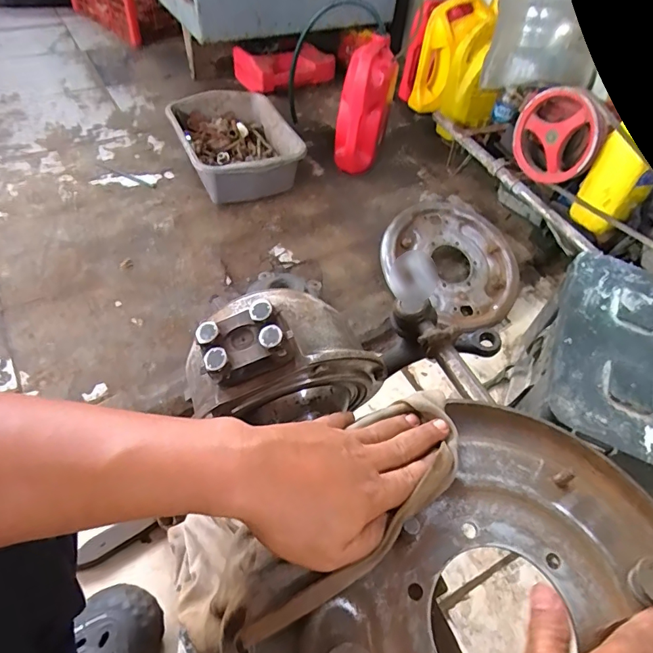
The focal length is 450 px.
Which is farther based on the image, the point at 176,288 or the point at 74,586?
the point at 176,288

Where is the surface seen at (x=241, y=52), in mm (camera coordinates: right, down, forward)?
(-219, -705, 1168)

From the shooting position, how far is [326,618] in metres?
0.276

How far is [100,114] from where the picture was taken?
1.179 meters

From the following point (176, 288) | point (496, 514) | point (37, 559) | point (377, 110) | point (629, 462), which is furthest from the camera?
point (377, 110)

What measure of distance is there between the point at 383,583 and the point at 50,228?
0.944 metres

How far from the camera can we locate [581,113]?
83.3 cm

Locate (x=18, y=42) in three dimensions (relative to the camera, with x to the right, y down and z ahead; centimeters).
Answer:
(-83.1, -76.6, 122.4)

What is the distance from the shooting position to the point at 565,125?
859 millimetres

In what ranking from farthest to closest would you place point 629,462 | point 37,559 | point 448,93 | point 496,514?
point 448,93 > point 629,462 > point 496,514 > point 37,559

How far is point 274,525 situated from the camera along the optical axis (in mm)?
247

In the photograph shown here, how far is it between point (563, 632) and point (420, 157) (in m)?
1.116

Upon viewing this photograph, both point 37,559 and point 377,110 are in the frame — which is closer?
point 37,559

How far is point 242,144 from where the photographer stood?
40.86 inches

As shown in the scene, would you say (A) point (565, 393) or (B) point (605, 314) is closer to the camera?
(A) point (565, 393)

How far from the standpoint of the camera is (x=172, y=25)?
131.9 centimetres

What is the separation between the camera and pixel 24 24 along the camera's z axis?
124.1cm

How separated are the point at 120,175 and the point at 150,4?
0.569 m

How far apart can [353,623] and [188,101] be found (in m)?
1.081

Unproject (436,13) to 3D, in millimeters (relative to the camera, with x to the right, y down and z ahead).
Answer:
(253, -719, 1043)

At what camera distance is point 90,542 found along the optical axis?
1.936 feet

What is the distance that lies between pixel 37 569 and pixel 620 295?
755 mm

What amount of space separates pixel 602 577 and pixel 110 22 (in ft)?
5.740
